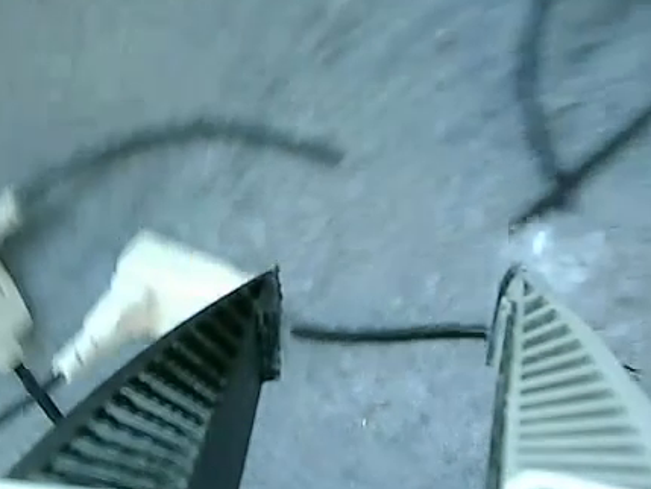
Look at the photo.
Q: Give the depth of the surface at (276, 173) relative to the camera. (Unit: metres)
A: About 0.241 metres.
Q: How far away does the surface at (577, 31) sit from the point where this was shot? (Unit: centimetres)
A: About 20.7 centimetres.
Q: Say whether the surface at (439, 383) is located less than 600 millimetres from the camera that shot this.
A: Yes.
